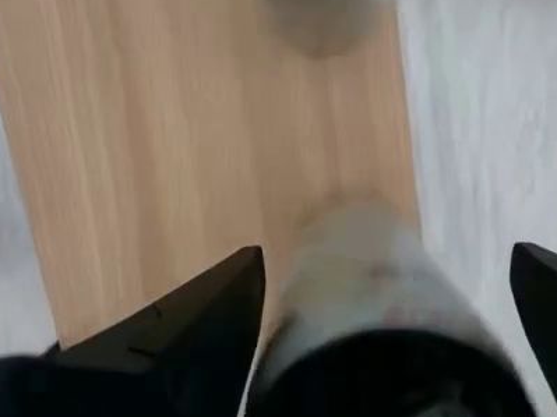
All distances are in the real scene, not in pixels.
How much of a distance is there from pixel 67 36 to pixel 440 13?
0.194 m

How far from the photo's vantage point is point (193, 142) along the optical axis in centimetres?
23.0

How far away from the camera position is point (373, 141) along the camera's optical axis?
0.722 feet

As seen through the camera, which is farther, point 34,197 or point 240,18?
point 34,197

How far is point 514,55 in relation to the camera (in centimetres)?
24.7

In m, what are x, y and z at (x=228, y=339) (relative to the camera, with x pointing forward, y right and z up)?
(0.082, -0.008, -0.023)

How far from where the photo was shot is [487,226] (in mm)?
268

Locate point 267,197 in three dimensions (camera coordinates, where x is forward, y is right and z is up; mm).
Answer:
(232, -5, 6)

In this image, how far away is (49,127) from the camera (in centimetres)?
23.6

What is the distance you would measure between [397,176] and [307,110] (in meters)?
0.055

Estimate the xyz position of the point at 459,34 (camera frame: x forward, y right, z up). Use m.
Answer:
(0.248, 0.105, 0.102)

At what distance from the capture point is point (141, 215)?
24.0 cm

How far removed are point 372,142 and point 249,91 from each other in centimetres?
6.5

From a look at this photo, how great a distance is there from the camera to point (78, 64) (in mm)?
228

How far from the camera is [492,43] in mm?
247

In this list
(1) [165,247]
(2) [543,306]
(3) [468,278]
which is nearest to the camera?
(2) [543,306]

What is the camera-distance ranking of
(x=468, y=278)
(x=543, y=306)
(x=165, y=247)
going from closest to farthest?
(x=543, y=306) → (x=165, y=247) → (x=468, y=278)

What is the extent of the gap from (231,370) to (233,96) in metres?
0.163

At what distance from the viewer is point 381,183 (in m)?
0.223

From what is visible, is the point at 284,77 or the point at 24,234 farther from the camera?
the point at 24,234

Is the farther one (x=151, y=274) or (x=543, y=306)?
(x=151, y=274)

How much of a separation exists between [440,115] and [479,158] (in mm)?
36

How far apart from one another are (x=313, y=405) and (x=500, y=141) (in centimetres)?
23.3
